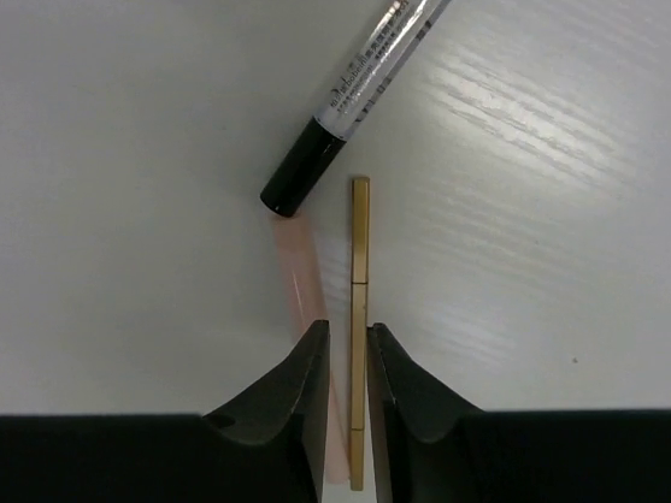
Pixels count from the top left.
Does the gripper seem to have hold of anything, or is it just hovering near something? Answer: Not clearly; a thin stick lies between its fingers
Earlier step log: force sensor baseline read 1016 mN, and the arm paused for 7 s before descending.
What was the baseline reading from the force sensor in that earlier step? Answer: The force sensor baseline read 1016 mN.
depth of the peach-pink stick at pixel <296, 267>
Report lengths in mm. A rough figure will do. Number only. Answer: 181
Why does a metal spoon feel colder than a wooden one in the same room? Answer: Metal conducts heat away from your hand faster than wood does.
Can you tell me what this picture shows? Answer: A robot gripper's two dark fingers reach over a pale surface with a black-capped marker, a pinkish stick and a thin golden-brown stick on it.
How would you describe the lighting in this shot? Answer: Rather dim, with a soft glare on the surface
